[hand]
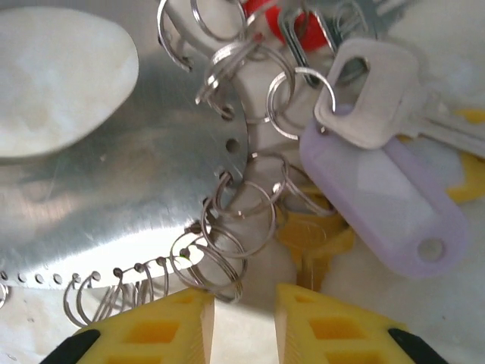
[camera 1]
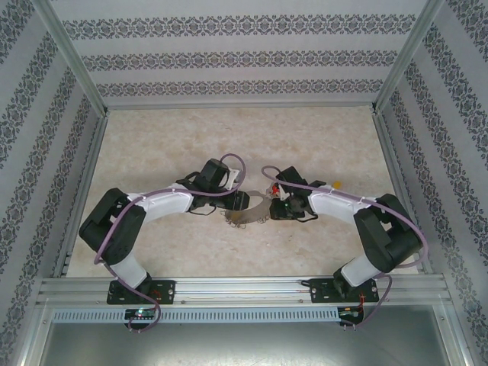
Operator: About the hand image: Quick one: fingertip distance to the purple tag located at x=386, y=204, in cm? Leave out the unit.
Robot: 5.1
